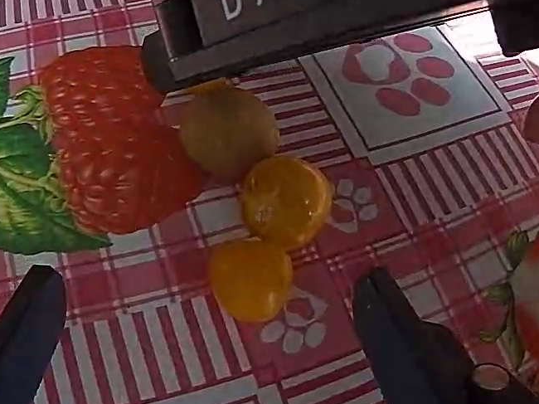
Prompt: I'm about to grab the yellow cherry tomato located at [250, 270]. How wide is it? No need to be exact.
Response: ~0.02 m

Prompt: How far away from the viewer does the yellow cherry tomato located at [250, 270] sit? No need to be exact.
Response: ~0.12 m

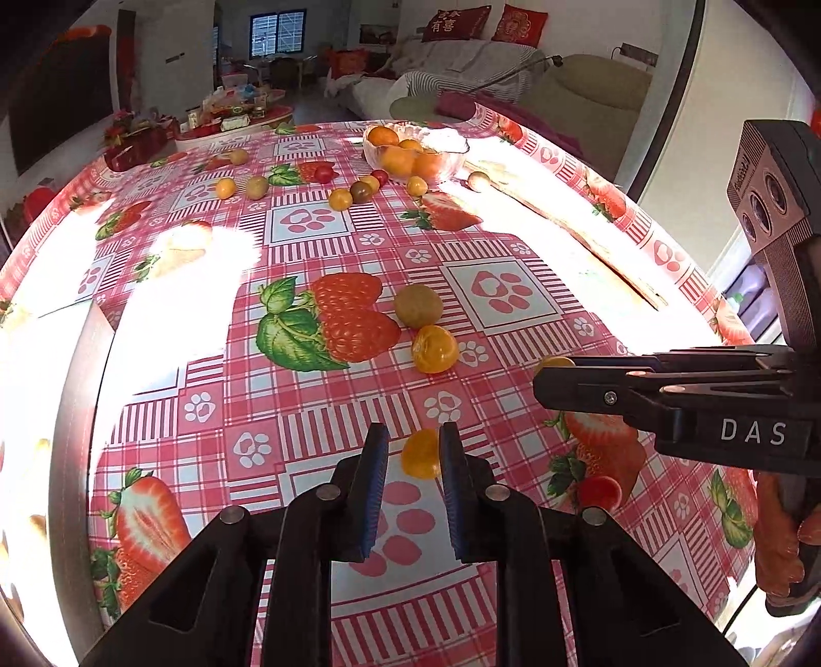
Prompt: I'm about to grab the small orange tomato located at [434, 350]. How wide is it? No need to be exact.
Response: ~0.02 m

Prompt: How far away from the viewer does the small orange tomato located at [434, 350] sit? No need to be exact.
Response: ~0.16 m

